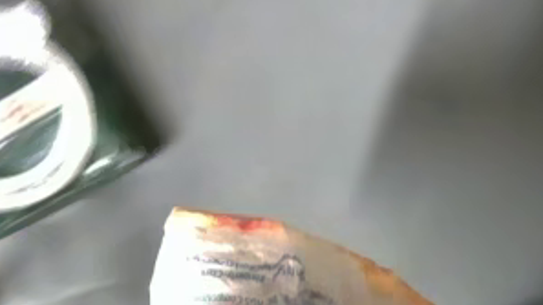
The image puts the spot at pixel (333, 103) at a depth of 0.224 metres.
The distance between the camera and the spot at pixel (99, 8) comes out to 0.223 metres.
From the lens, the spot at pixel (242, 35) is about 0.223 metres away.
The distance from the camera to the spot at pixel (170, 35) is 0.224 metres.
The spot at pixel (66, 0) is at a depth of 0.224 metres.
The distance between the camera and the spot at pixel (97, 50) comes out to 0.224 metres.
